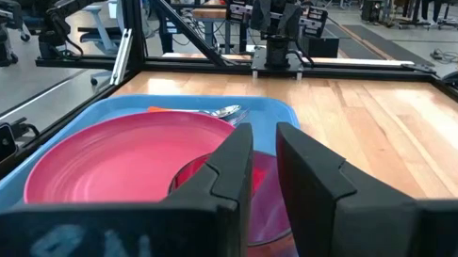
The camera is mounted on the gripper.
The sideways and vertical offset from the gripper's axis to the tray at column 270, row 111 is 42mm right and 180mm down.
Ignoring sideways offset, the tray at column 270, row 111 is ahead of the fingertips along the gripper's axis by 409mm.
